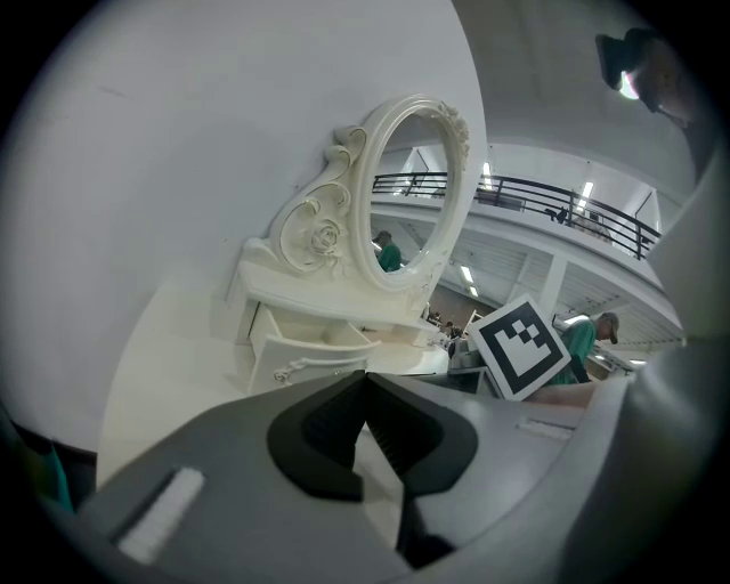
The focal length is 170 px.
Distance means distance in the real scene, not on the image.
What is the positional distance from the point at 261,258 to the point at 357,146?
0.940 ft

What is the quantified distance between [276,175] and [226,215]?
11.3 centimetres

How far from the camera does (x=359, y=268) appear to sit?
1.410 ft

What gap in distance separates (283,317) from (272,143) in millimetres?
298

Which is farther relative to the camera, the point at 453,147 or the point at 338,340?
the point at 453,147

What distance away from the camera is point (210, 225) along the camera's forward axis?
0.712 ft

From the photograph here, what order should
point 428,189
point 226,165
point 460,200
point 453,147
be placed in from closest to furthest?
1. point 226,165
2. point 453,147
3. point 460,200
4. point 428,189

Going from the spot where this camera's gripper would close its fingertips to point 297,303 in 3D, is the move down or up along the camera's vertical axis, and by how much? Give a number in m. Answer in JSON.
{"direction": "up", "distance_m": 0.038}

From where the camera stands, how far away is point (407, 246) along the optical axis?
4.59 meters

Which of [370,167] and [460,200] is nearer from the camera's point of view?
[370,167]

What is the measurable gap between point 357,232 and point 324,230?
0.281 ft

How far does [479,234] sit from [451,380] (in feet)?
11.22

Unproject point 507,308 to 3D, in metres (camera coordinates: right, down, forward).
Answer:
(0.110, 0.013, 0.110)

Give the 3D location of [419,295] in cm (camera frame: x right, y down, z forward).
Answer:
(23.9, 2.1, 72.0)

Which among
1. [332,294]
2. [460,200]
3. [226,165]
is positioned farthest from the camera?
[460,200]

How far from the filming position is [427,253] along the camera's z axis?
67.1 centimetres

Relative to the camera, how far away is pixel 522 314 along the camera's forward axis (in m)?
0.10

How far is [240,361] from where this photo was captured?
18.1 cm

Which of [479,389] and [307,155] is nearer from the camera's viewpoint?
[479,389]

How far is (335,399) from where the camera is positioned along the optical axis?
0.231ft

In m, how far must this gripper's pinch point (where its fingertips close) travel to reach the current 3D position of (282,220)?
0.28

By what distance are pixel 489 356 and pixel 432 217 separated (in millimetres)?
3658

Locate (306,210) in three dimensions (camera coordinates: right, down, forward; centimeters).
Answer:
(-10.3, -14.5, 28.4)

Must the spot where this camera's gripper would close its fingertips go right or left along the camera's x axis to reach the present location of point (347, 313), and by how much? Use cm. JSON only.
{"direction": "left", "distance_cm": 3.4}

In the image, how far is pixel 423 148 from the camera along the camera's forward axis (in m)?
3.71

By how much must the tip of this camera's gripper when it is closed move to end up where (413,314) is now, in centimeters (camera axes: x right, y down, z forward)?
(21.7, 5.1, 64.7)

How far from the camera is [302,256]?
32.2 centimetres
